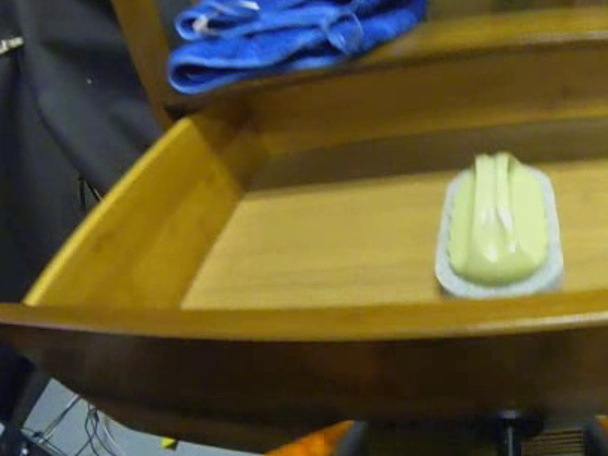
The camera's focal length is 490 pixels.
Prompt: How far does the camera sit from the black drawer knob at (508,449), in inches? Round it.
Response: 5 inches

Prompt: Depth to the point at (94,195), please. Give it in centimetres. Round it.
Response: 143 centimetres

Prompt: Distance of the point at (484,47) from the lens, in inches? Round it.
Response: 11 inches

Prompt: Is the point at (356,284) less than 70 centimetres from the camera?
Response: yes

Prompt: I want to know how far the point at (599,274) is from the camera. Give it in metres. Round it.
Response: 0.24 metres

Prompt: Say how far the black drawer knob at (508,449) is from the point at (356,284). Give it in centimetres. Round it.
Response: 19 centimetres

